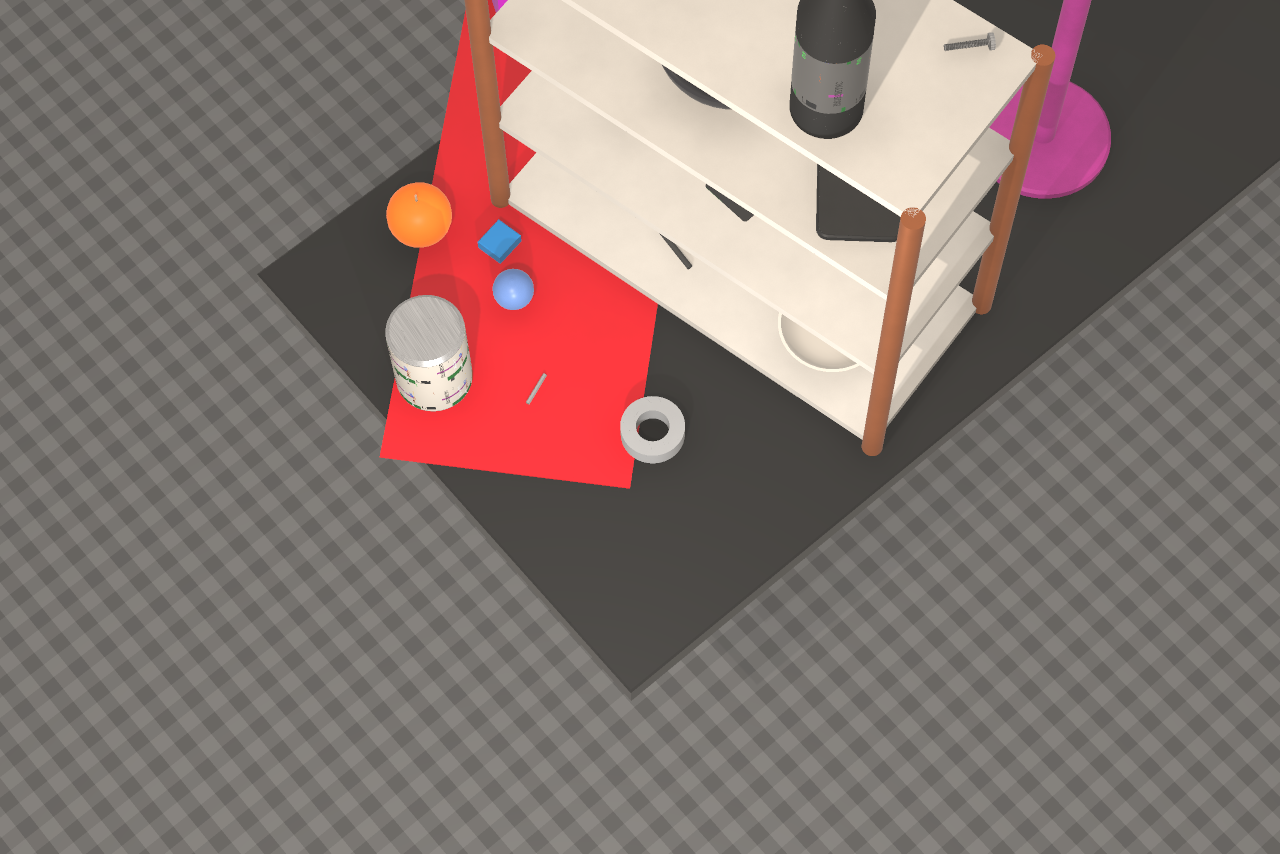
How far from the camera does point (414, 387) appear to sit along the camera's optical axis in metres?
2.46

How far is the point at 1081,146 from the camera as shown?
8.554ft

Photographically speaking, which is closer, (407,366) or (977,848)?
(407,366)

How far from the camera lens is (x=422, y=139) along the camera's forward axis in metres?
3.64

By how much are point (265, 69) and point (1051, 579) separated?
1305 millimetres

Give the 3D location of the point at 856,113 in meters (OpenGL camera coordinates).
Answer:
(0.172, 0.249, -2.081)

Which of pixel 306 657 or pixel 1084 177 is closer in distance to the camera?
pixel 1084 177

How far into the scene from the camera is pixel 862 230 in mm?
2226

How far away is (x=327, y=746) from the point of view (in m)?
3.29

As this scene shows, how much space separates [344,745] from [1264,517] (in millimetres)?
1220

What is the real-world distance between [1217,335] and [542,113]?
1.37m

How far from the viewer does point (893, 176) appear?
208.5cm

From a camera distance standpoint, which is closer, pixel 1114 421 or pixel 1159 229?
pixel 1159 229

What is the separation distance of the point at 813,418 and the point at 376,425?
108.6 cm

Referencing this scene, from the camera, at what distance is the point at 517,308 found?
99.85 inches

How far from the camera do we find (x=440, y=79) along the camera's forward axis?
12.055ft

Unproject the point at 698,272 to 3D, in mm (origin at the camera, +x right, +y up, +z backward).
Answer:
(57, 151, -2559)
